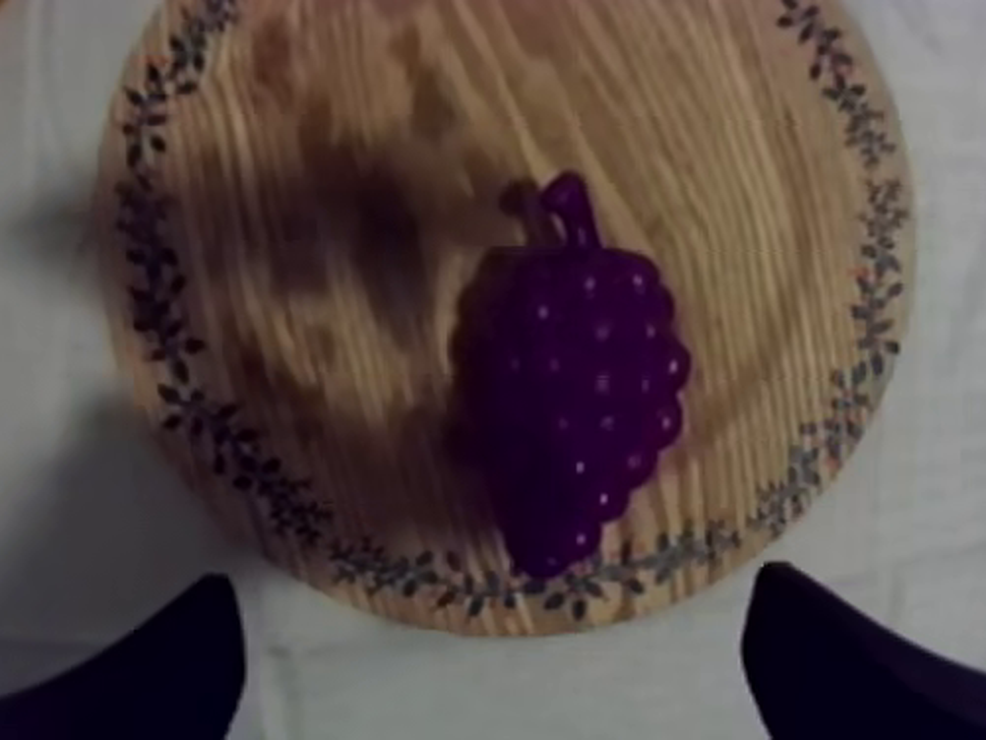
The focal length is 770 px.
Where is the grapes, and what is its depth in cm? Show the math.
Pixel: (571, 404)
Endpoints: (465, 403), (676, 340)
Span in the image = sqrt((676 - 465)^2 + (403 - 340)^2) = 220 px
True span ≈ 8.7 cm
Depth = focal length * true span / span in the image = 770 * 8.7 / 220 = 30.4 cm
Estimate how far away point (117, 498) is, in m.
0.301
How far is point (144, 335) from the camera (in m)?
0.292
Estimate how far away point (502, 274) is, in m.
0.298
